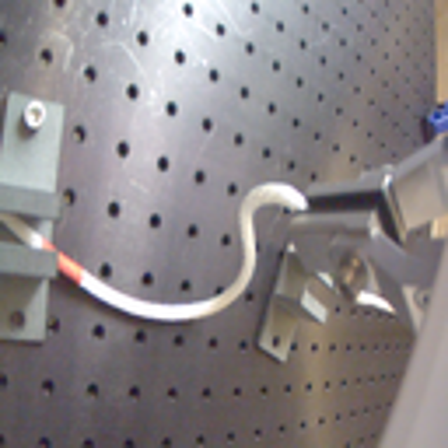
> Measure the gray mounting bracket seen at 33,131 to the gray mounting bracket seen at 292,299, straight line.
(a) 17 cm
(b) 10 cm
a
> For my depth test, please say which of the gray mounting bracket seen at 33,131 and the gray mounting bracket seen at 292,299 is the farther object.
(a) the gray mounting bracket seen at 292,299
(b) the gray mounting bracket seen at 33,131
a
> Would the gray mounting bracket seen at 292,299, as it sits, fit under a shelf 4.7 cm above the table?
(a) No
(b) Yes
b
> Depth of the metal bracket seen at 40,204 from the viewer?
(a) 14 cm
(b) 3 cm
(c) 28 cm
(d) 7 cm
a
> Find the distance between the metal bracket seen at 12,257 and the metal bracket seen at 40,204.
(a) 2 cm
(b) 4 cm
a
